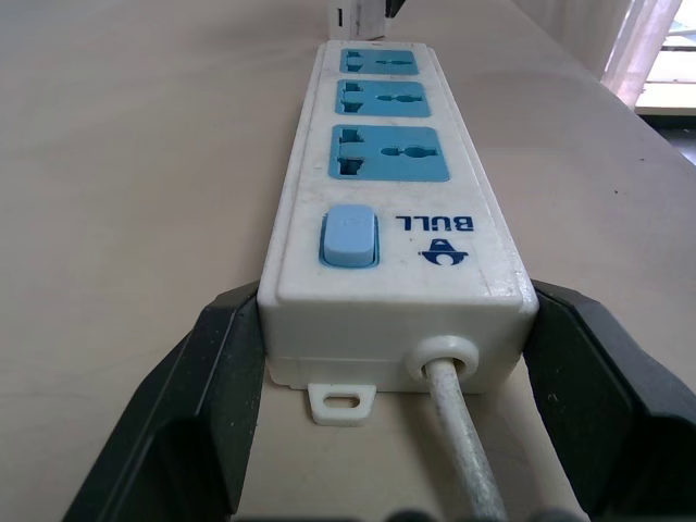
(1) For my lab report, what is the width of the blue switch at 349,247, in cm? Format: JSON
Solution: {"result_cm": 1.1}
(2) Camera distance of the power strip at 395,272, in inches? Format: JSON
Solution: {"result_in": 3.5}
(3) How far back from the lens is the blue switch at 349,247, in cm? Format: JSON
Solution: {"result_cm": 8.9}
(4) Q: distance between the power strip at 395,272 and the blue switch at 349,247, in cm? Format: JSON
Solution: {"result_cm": 1.1}
